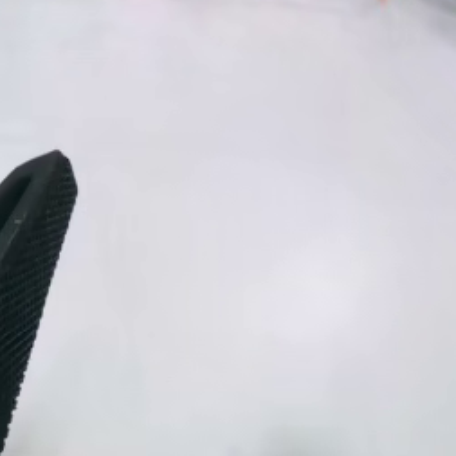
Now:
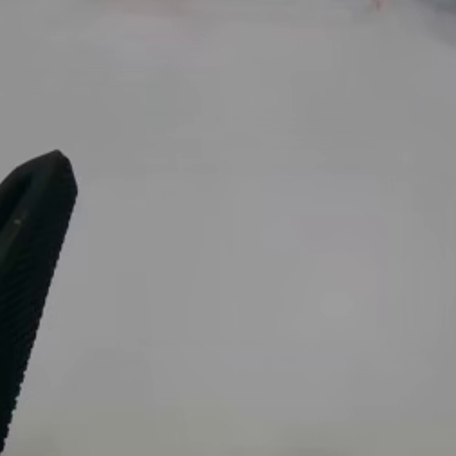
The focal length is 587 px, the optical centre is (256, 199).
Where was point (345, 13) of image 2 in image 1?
[349, 6]
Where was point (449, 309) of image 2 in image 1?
[441, 303]
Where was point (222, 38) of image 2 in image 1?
[226, 24]
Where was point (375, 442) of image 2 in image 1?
[364, 430]
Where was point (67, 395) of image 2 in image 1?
[59, 369]
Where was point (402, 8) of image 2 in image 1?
[407, 4]
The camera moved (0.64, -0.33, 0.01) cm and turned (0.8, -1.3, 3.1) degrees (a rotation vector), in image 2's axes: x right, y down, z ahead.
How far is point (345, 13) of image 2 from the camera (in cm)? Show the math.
Same point in image 1: (349, 6)
Lens distortion: small
With the camera's turn undone = (349, 6) rotated by (-0.8, 1.3, -3.1) degrees = (352, 9)
Parallax in x = 352 - 345 = 7 px, too small to triangulate
Estimated depth: about 47.4 cm
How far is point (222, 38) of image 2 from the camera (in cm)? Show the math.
Same point in image 1: (226, 24)
Lens distortion: small
With the camera's turn undone = (226, 24) rotated by (-0.8, 1.3, -3.1) degrees = (230, 35)
Parallax in x = 230 - 222 = 8 px, too small to triangulate
Estimated depth: about 43.7 cm
